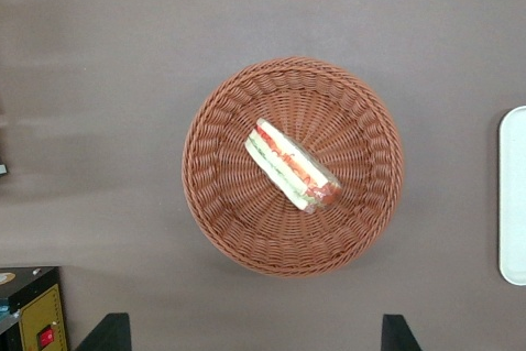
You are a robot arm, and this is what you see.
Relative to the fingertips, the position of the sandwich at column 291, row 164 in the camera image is higher.
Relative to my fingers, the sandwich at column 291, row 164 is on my right.
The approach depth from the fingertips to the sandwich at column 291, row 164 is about 36.4 centimeters.
